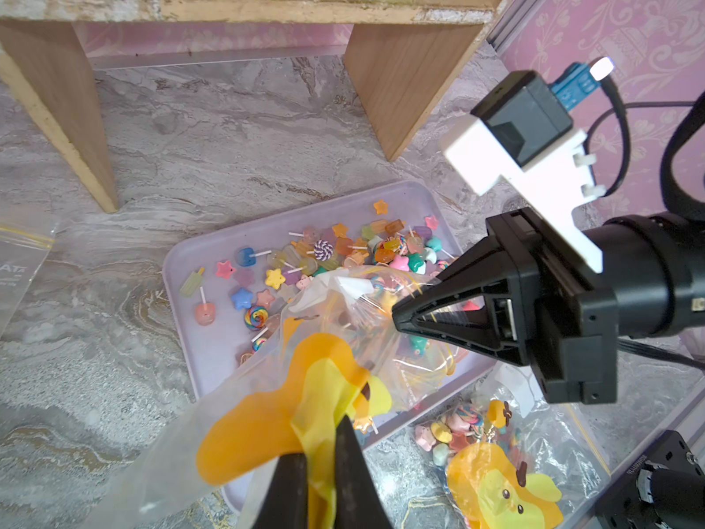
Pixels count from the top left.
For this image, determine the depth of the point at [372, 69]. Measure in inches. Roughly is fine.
It's 18 inches away.
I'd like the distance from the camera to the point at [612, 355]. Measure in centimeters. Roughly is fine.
15 centimeters, roughly.
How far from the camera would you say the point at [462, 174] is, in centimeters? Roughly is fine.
It's 15 centimeters away.
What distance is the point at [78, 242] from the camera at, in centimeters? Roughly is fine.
Looks like 29 centimeters.
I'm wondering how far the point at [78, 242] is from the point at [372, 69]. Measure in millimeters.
442 millimeters or so.
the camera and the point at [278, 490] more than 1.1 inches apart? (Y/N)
Y
